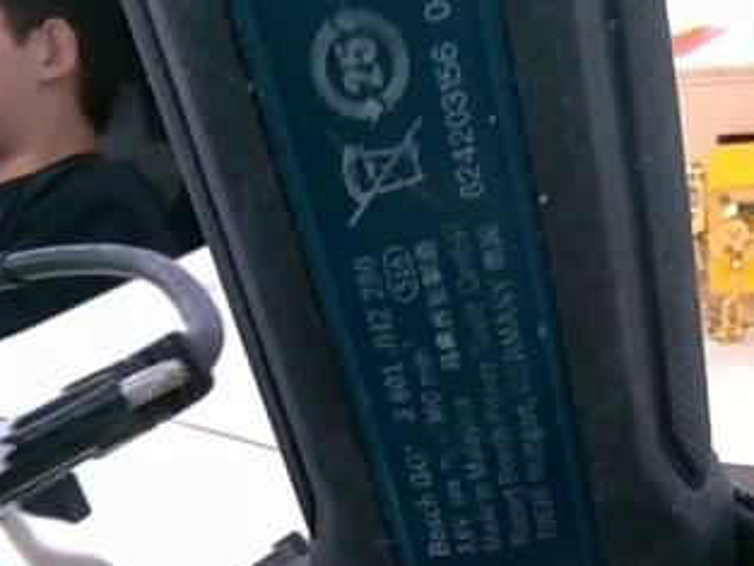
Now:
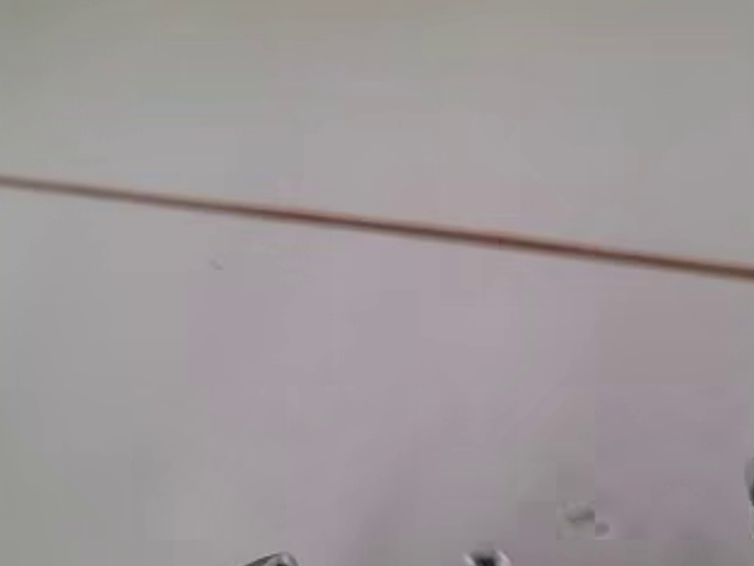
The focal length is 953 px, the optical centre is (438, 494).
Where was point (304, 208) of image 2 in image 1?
out of view
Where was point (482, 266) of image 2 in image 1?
out of view
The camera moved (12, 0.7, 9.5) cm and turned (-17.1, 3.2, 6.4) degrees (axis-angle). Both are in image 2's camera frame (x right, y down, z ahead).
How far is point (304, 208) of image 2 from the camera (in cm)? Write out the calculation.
In image 1: out of view, so can't triangulate
Estimated depth ≈ 18.8 cm
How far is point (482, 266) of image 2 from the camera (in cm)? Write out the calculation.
In image 1: out of view, so can't triangulate
Estimated depth ≈ 17.3 cm
